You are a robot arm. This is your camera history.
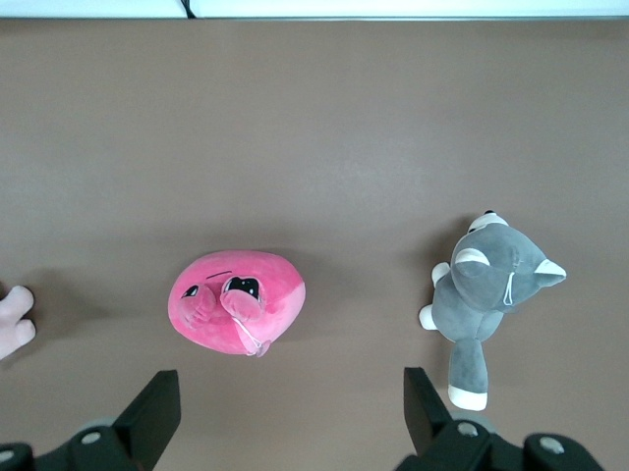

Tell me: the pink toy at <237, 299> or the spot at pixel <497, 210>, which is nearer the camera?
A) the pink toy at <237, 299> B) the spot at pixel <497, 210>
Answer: A)
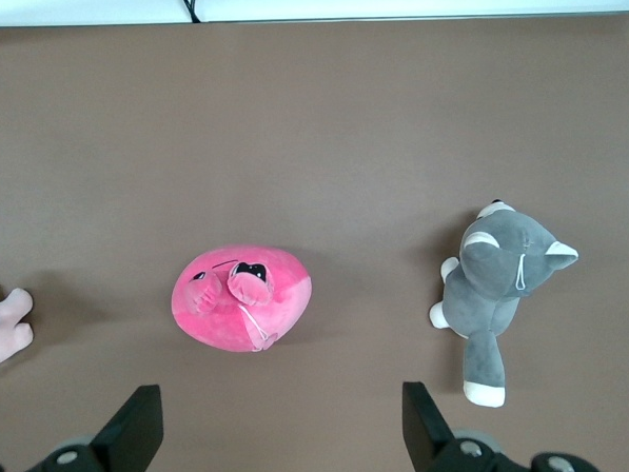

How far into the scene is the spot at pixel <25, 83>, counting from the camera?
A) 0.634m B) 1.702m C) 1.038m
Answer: A)
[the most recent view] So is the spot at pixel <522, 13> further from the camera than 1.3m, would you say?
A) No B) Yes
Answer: A)
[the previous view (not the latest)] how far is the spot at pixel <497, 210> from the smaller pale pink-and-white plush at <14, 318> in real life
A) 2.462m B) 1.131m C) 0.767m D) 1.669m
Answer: C)
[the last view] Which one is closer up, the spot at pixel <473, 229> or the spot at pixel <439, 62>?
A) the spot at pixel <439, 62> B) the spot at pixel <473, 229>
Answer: B)
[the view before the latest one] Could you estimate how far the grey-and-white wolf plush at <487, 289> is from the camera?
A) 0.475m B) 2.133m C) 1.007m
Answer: A)
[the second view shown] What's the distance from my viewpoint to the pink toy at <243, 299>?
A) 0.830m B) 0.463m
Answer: B)
